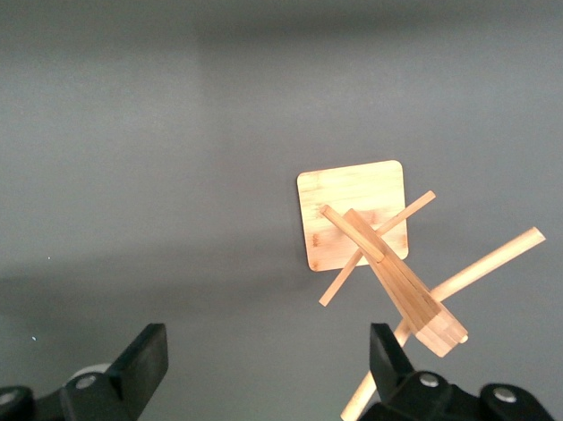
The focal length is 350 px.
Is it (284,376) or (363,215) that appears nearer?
(363,215)

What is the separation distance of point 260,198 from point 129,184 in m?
0.21

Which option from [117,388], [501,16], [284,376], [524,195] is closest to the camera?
[117,388]

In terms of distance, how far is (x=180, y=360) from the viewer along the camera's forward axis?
0.60 metres

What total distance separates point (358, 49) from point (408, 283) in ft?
1.25

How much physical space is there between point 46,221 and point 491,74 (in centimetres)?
73.2

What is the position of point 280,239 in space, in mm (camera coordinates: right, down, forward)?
(-1, 46, 561)

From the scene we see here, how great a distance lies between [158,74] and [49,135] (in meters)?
0.20

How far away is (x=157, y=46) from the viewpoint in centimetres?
50.9

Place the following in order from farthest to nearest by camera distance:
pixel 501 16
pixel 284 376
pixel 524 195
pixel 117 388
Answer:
pixel 284 376, pixel 524 195, pixel 501 16, pixel 117 388

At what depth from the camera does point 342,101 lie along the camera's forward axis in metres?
0.52

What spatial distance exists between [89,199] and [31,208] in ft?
0.32

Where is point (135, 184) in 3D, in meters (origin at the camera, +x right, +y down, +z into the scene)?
(-0.230, -0.041, 0.547)

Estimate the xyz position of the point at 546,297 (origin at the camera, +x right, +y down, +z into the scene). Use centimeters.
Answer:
(45.1, 14.8, 57.9)

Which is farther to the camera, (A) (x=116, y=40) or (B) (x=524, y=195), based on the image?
(B) (x=524, y=195)

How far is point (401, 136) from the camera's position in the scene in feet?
1.74

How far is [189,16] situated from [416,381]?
0.55 metres

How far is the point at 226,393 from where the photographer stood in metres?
0.61

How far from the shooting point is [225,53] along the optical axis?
0.51 metres

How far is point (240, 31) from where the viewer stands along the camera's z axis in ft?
1.66

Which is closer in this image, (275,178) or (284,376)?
(275,178)

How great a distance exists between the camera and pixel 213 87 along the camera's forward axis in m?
0.52

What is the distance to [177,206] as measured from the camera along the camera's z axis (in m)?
0.55
